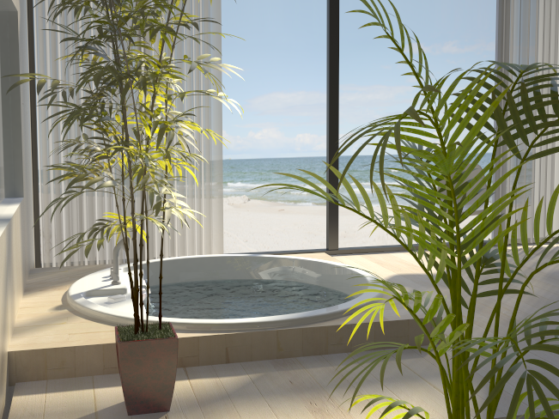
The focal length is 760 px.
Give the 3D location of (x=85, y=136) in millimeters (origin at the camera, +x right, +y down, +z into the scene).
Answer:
(-711, -266, 2781)

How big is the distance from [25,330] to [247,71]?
12.8m

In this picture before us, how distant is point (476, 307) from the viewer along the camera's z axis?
4.04 meters

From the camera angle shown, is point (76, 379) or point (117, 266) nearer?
point (76, 379)

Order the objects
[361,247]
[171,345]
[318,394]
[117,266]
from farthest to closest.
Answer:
[361,247]
[117,266]
[318,394]
[171,345]

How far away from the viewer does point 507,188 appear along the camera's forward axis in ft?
18.9

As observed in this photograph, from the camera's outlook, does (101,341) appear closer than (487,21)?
Yes

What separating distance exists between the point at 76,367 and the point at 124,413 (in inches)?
17.6

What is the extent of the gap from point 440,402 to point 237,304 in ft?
5.11

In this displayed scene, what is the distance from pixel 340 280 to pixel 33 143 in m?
2.18

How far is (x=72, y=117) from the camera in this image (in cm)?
238

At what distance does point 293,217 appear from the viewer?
1606cm

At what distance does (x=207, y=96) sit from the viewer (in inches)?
200

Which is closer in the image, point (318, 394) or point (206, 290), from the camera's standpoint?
point (318, 394)

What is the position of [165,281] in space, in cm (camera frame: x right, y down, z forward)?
(-68, 43, 455)

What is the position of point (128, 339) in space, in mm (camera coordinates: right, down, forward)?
(-505, 434, 2563)

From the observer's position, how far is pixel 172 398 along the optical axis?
2644 millimetres

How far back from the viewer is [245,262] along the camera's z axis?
4.68m

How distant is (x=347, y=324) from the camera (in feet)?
10.7

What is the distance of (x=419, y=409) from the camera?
5.55 ft

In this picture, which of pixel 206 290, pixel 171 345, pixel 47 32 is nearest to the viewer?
pixel 171 345

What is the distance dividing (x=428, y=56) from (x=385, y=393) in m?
13.8

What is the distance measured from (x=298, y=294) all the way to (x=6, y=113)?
181 centimetres
